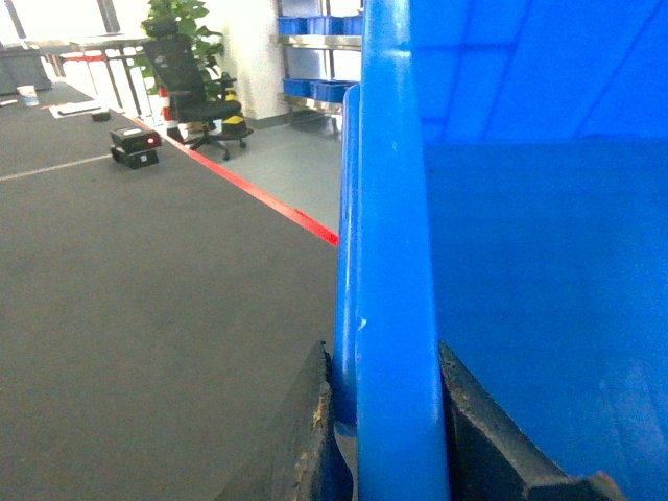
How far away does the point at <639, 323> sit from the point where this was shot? roughly 24.2 cm
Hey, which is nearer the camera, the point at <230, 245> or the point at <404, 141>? the point at <404, 141>
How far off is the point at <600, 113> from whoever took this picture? roughly 27.2 cm
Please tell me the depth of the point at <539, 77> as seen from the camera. roughly 24.3 cm
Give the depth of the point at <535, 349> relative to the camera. roughly 23.7 cm
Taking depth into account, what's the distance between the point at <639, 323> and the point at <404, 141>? roughly 22.1 cm
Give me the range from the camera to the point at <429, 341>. roughly 8.1 cm
